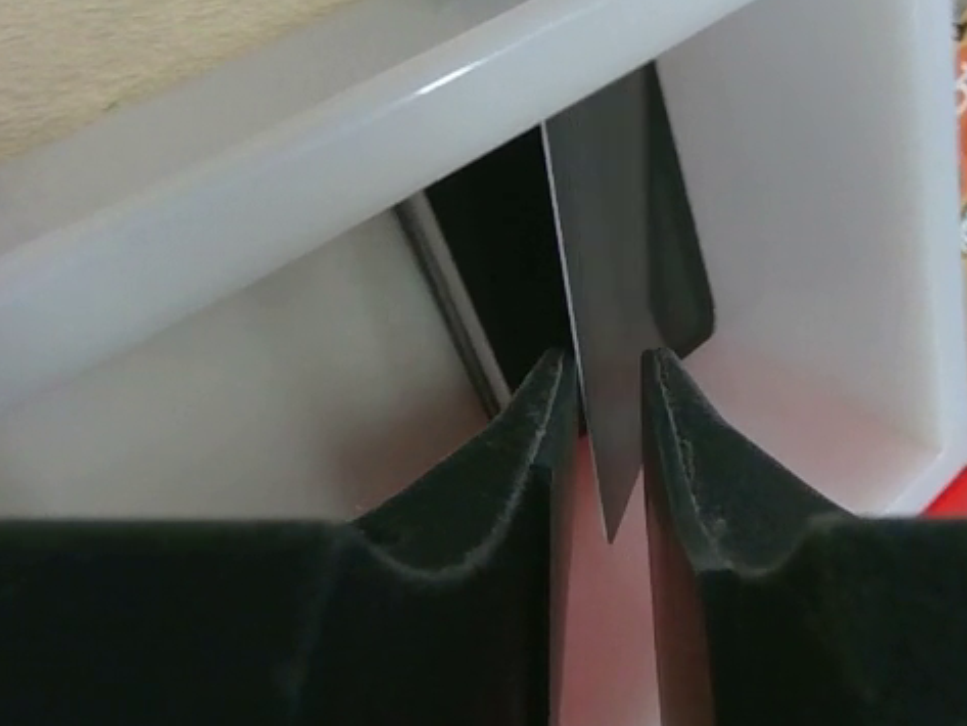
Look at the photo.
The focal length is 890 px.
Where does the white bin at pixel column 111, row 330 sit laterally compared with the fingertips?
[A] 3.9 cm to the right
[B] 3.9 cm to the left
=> B
